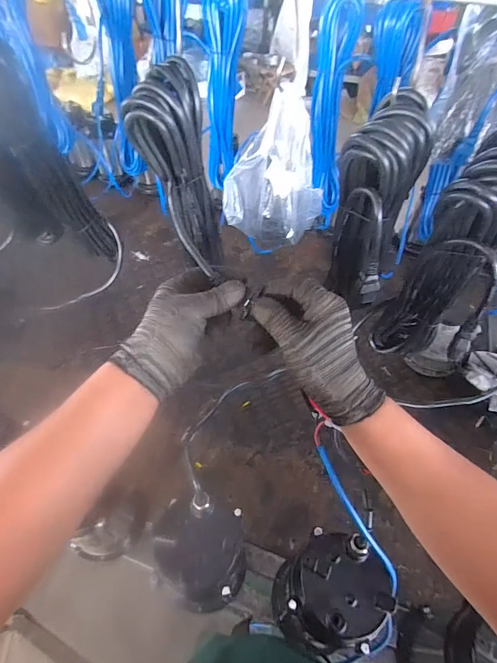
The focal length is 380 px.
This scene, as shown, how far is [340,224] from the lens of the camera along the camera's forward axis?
431 millimetres

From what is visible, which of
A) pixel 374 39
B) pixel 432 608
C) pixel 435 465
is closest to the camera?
pixel 435 465

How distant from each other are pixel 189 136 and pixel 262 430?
623 millimetres

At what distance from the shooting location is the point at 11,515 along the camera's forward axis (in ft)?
0.932

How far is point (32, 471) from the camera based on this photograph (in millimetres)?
300

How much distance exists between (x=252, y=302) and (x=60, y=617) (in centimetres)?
152.7

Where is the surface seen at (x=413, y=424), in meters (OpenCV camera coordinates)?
(0.153, 0.086, 0.352)

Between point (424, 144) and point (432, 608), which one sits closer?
point (424, 144)

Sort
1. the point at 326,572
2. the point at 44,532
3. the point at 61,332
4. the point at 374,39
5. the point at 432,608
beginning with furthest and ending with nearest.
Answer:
the point at 61,332, the point at 432,608, the point at 374,39, the point at 326,572, the point at 44,532

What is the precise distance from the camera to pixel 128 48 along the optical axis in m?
0.742

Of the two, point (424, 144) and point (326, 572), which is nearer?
point (424, 144)

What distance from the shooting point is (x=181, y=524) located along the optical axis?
0.495 m

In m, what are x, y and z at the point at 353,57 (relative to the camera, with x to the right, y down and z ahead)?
(0.172, -0.446, 0.620)

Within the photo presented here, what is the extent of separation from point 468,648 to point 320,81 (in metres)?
0.836

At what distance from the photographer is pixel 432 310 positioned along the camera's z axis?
479mm

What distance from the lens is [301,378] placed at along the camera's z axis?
1.197ft

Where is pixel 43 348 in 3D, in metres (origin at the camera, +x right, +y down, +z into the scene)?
(-0.575, 0.048, 1.064)

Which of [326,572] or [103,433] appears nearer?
[103,433]

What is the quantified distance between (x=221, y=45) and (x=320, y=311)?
22.60 inches

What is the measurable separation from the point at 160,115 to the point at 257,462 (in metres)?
0.663

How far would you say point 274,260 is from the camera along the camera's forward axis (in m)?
1.194

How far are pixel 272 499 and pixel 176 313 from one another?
551mm

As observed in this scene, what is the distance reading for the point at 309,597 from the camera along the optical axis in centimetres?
46.2
